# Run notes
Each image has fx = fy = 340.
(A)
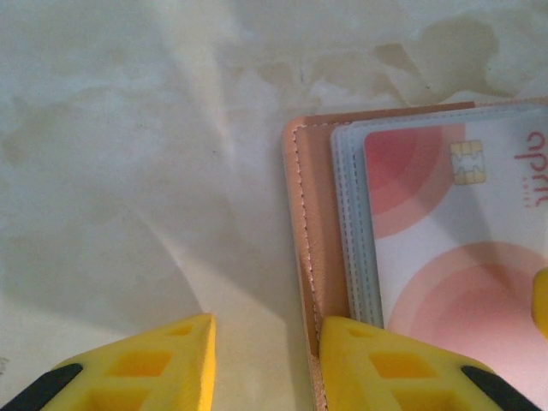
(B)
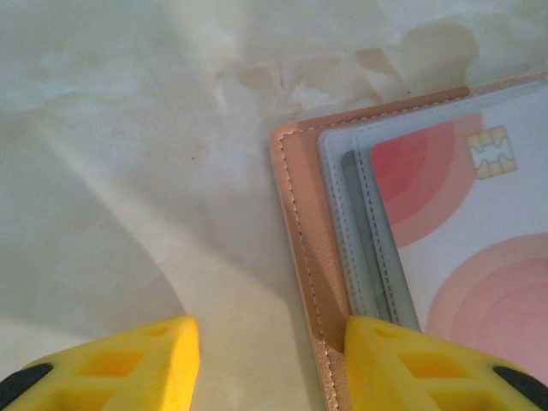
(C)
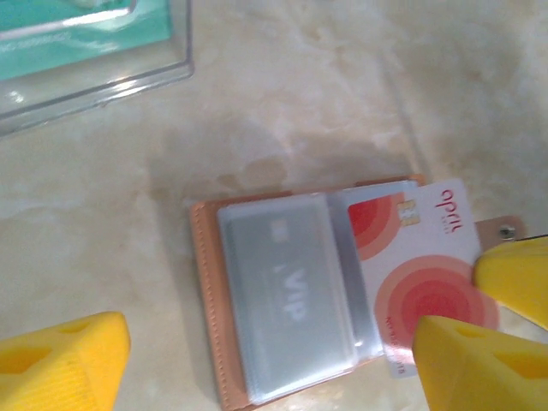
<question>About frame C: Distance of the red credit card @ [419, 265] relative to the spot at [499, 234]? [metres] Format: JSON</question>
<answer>{"value_m": 0.10}</answer>
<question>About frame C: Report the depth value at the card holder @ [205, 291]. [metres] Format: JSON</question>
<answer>{"value_m": 0.17}</answer>
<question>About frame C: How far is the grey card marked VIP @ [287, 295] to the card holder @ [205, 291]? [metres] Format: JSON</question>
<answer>{"value_m": 0.04}</answer>
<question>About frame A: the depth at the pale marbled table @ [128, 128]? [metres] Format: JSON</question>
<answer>{"value_m": 0.10}</answer>
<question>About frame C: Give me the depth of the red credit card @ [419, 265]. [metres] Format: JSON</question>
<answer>{"value_m": 0.16}</answer>
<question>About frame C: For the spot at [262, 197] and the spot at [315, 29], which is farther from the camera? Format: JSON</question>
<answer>{"value": "spot at [315, 29]"}</answer>
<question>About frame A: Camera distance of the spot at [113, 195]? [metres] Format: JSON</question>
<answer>{"value_m": 0.09}</answer>
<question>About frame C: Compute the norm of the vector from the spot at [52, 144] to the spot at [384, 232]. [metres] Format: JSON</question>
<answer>{"value_m": 0.16}</answer>
